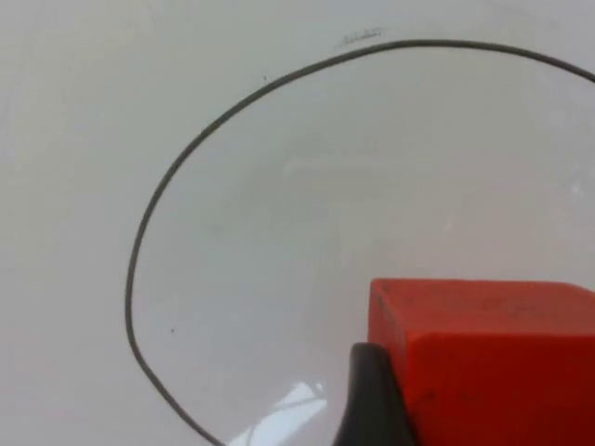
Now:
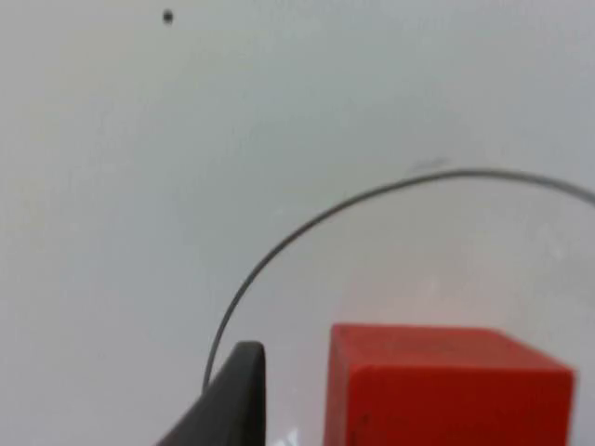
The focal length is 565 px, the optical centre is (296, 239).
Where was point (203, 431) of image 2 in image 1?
on the gripper
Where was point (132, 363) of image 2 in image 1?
[42, 279]
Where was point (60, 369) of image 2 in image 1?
out of view
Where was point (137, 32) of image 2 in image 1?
out of view
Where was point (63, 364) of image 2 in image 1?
out of view
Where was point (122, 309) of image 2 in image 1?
[26, 219]
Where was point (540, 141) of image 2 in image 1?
out of view
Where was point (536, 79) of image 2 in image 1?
out of view
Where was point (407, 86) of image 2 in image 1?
out of view
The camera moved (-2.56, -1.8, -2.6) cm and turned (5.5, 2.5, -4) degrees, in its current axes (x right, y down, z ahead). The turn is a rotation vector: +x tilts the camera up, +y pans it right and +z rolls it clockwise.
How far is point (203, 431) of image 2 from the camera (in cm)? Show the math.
Same point in image 1: it moves with the camera, so can't triangulate
Estimated depth ≈ 8.3 cm
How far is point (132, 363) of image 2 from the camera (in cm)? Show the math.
Same point in image 1: (42, 279)
Lens distortion: small
Without the rotation = (42, 279) rotated by (-5.5, -2.5, 4) degrees = (5, 316)
Shift in x = 5 - 132 = -127 px
Pixels from centre = 5 - 296 = -291 px
Depth = (focal length × move right - pixels from centre × move ahead) / shift = (565 × (-2.56) - (-291) × (-2.6)) / (-127) = (-1446.4 - 756.6) / (-127) = -2203 / (-127) = 17.3 cm
